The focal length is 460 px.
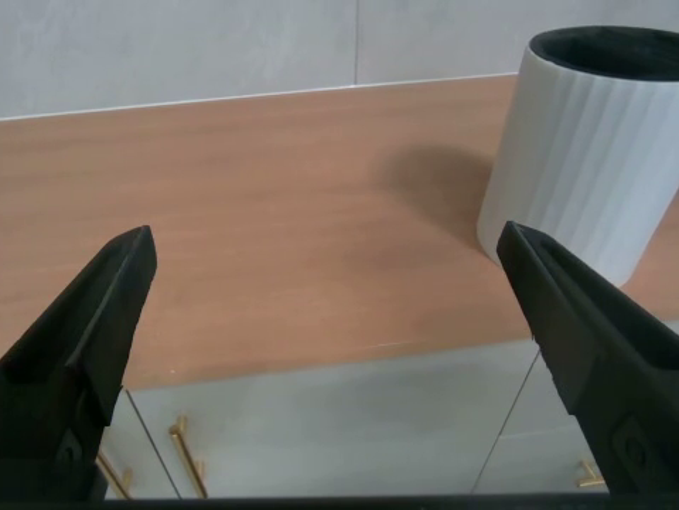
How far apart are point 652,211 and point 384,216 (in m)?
0.26

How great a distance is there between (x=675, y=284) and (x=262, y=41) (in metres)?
0.69

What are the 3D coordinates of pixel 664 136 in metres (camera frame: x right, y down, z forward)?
(0.240, -0.088, 0.359)

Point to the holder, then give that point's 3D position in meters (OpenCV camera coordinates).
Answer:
(593, 142), at (0.196, -0.087, 0.372)

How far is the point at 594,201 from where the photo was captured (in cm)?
39.8

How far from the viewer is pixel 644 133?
1.175 feet

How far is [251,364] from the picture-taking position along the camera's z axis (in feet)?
1.25

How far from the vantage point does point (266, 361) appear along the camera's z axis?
38.3 centimetres

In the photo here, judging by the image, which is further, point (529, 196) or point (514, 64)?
point (514, 64)

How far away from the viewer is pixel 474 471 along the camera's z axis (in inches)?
26.08

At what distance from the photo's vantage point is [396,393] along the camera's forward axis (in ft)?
1.53

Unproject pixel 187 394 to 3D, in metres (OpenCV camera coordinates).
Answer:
(-0.136, 0.125, 0.395)

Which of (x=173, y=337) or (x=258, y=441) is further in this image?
(x=258, y=441)

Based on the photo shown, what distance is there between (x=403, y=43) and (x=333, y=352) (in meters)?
0.68

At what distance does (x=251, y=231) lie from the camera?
0.52 m

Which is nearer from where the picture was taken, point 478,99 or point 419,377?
point 419,377

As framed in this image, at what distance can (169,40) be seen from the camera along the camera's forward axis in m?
0.76

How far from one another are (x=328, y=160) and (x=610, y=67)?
37.3cm
